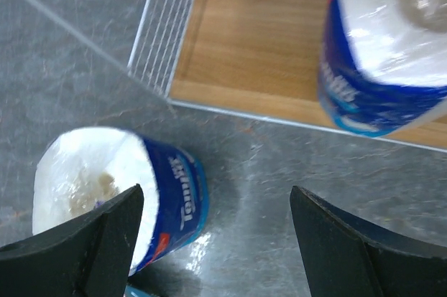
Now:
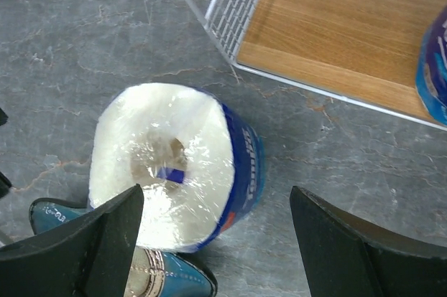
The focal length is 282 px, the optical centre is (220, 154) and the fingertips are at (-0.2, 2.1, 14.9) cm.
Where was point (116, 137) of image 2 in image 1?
[53, 180]
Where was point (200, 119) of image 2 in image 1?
[124, 154]
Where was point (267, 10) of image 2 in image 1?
[191, 51]
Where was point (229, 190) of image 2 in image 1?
[156, 213]
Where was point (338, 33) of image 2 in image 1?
[252, 64]
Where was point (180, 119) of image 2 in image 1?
[106, 157]
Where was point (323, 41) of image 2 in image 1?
[240, 72]
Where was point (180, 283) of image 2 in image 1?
out of view
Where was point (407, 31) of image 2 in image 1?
[305, 57]
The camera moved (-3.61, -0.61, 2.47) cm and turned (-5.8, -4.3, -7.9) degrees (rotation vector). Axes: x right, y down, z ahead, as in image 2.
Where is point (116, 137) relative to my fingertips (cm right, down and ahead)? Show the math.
Same point in image 1: (53, 180)
Lens distortion: small
Corrected for the turn = (53, 180) rotated by (5.8, 4.3, 7.9) degrees = (80, 130)
Disparity in x = 80 - 116 = -36 px
Pixels from centre = 80 - 220 = -140 px
Depth = (focal length * move right - pixels from centre * move ahead) / disparity = (282 * (-3.61) - (-140) * 2.47) / (-36) = (-1018.02 - (-345.8)) / (-36) = -672.22 / (-36) = 18.7 cm
Right of the camera = (x - centre x) * depth / focal length = (116 - 220) * 18.7 / 282 = -6.9 cm
Down from the camera = (y - centre y) * depth / focal length = (137 - 154) * 18.7 / 282 = -1.1 cm
Offset = (right, down, depth) - fingertips = (-6.9, -1.1, 18.7) - (-0.2, 2.1, 14.9) = (-6.7, -3.2, 3.8) cm
Would the fingertips close on that exact spot? no
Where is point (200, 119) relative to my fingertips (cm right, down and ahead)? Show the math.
Same point in image 1: (124, 154)
Lens distortion: small
Corrected for the turn = (124, 154) rotated by (5.8, 4.3, 7.9) degrees = (149, 114)
Disparity in x = 149 - 200 = -51 px
Pixels from centre = 149 - 220 = -71 px
Depth = (focal length * move right - pixels from centre * move ahead) / disparity = (282 * (-3.61) - (-71) * 2.47) / (-51) = (-1018.02 - (-175.37)) / (-51) = -842.65 / (-51) = 16.5 cm
Right of the camera = (x - centre x) * depth / focal length = (200 - 220) * 16.5 / 282 = -1.2 cm
Down from the camera = (y - centre y) * depth / focal length = (119 - 154) * 16.5 / 282 = -2.0 cm
Offset = (right, down, depth) - fingertips = (-1.2, -2.0, 16.5) - (-0.2, 2.1, 14.9) = (-1.0, -4.1, 1.6) cm
Would the fingertips close on that exact spot? no
